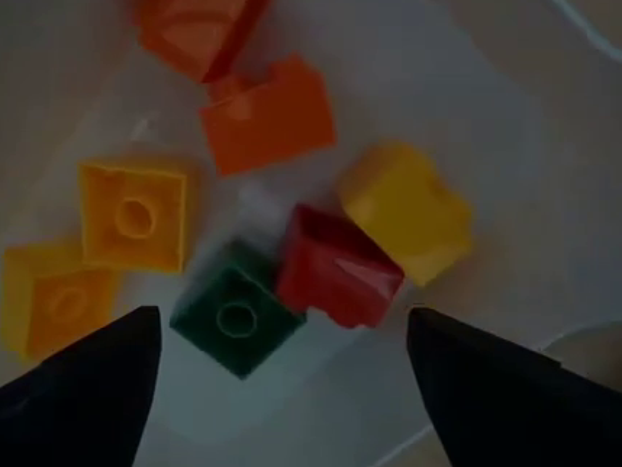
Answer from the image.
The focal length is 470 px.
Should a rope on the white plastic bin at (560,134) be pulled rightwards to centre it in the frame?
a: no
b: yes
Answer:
a: no
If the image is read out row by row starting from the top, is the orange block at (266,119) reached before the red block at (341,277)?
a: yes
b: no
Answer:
a: yes
